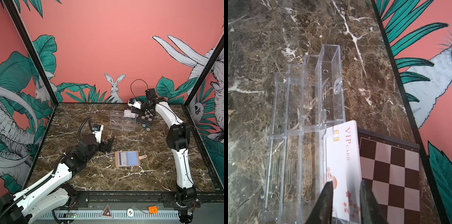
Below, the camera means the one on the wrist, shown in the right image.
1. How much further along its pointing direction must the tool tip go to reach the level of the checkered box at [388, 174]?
Approximately 7.5 centimetres.
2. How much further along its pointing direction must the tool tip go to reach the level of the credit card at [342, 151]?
Approximately 4.1 centimetres.
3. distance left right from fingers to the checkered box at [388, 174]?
7.0 centimetres to the right, more or less.
